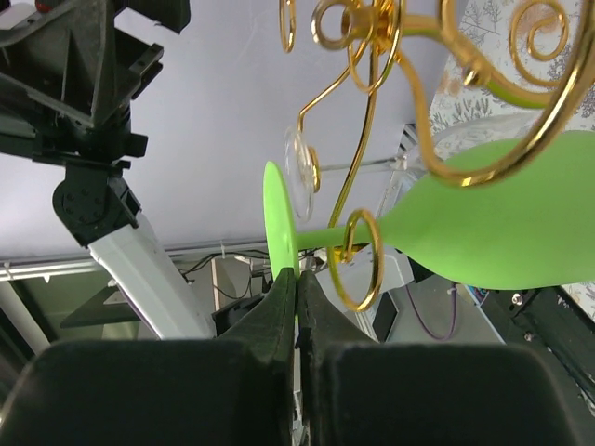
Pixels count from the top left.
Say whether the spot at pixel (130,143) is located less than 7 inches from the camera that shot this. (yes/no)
No
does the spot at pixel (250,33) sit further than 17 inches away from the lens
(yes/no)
Yes
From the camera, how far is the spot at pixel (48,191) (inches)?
25.6 inches or so.
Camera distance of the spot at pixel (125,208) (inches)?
Approximately 14.5 inches.
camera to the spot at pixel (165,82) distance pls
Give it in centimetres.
About 57.5 centimetres from the camera.
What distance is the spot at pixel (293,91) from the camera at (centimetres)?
63.2 centimetres.
